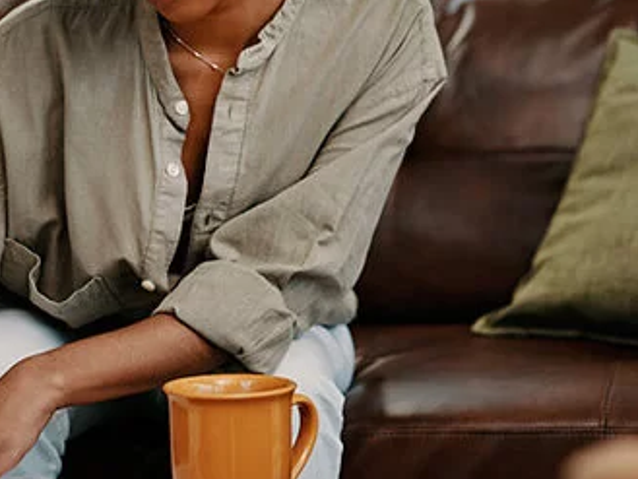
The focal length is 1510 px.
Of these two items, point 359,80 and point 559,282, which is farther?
point 559,282

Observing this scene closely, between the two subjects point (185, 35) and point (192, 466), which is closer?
point (192, 466)

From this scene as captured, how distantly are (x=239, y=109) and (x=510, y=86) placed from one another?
701 millimetres

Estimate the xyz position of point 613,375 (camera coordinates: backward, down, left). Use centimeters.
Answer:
(-167, 15, -32)

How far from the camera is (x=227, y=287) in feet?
4.66

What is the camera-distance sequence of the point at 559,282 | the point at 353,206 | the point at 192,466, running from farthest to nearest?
the point at 559,282, the point at 353,206, the point at 192,466

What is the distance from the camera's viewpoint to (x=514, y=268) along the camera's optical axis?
210 centimetres

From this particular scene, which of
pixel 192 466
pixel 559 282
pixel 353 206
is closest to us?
pixel 192 466

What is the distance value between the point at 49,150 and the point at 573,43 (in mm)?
897

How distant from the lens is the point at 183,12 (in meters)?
1.45

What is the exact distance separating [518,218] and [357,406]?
0.60 m

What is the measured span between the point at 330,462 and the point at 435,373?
15.1 inches

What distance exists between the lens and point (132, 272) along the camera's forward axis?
5.07ft

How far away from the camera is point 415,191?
2.17 metres

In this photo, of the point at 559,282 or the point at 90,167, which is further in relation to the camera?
the point at 559,282

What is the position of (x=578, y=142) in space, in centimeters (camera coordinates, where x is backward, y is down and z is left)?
(-213, -14, -36)

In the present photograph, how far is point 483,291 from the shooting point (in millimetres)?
2113

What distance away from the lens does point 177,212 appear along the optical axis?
5.05 feet

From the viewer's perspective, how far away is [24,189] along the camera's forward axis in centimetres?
155

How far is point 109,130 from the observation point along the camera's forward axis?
1.56 meters

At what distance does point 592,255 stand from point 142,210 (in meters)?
0.65

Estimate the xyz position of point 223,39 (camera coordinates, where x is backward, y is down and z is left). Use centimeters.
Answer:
(-161, -21, 10)

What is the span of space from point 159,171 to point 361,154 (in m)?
0.21
